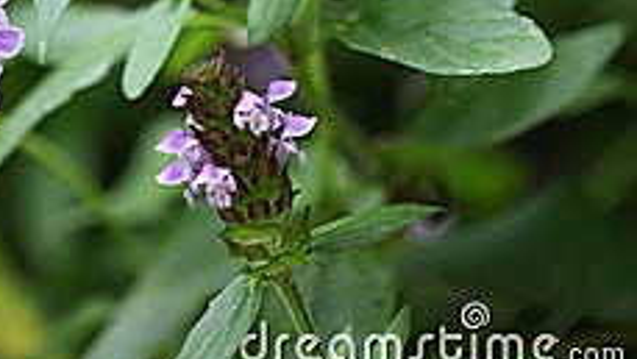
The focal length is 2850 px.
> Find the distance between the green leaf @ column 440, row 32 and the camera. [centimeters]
Roughly 39.6 centimeters.
